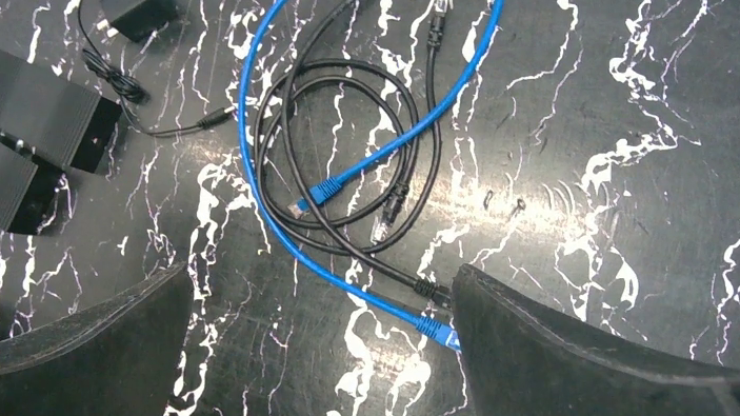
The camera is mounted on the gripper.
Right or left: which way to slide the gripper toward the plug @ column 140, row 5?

left

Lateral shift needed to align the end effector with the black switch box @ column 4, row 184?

left: 28cm

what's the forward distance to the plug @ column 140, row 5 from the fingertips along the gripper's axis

30cm

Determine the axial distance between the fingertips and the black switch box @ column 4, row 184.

20cm

